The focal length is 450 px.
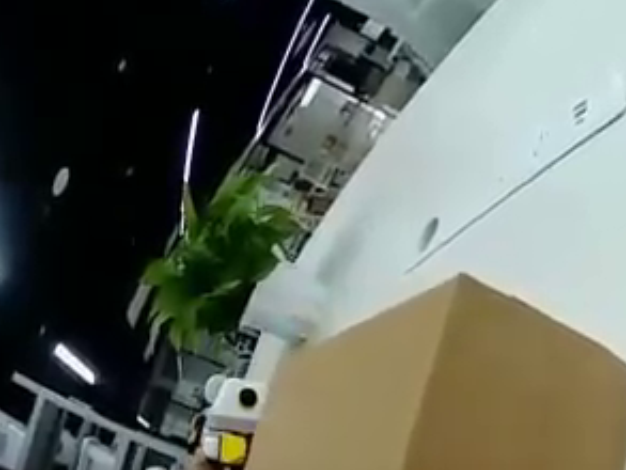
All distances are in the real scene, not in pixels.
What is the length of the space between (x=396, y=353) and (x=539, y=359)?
4.4 cm

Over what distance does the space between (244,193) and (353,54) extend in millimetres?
5401

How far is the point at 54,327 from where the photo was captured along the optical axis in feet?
11.825

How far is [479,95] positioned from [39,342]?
406.0 cm

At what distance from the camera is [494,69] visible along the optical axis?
505mm

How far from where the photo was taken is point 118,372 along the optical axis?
4.803m

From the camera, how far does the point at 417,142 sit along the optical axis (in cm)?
70.7

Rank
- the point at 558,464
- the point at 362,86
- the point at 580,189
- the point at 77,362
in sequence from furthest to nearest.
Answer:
1. the point at 362,86
2. the point at 77,362
3. the point at 580,189
4. the point at 558,464

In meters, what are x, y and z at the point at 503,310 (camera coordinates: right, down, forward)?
(0.054, 0.021, 0.118)

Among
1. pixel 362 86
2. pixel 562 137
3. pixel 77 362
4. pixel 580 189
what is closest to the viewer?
pixel 580 189

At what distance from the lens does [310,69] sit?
601.3 centimetres

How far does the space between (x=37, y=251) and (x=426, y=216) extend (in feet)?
11.549

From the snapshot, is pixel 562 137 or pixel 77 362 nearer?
pixel 562 137

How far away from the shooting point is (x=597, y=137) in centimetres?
23.9

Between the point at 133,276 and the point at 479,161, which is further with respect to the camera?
the point at 133,276

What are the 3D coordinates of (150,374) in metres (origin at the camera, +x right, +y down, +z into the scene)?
(-1.992, 1.541, 4.948)

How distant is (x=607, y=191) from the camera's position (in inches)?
8.20

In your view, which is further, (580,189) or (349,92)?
(349,92)

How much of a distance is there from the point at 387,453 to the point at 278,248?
705mm

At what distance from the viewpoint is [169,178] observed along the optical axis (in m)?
5.048

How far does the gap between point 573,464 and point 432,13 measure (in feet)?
12.607

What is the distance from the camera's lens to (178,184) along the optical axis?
17.473 feet

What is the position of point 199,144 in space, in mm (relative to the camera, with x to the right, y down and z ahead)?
(-1433, -1164, 5462)
